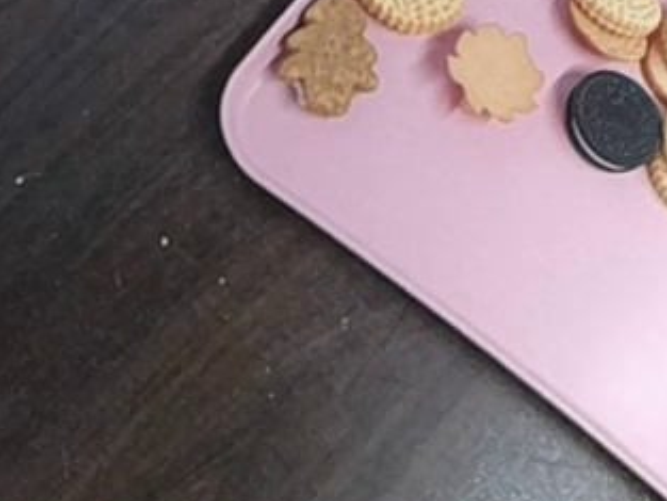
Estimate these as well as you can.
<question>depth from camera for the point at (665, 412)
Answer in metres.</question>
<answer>Approximately 0.290 m</answer>
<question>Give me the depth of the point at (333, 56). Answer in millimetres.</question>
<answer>Approximately 282 mm</answer>
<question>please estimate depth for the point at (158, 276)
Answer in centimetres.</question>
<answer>Approximately 26.6 cm</answer>
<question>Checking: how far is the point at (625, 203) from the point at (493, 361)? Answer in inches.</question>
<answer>Approximately 3.8 in</answer>
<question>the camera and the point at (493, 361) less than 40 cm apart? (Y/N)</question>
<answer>Y</answer>
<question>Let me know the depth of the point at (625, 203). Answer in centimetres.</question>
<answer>Approximately 30.5 cm</answer>
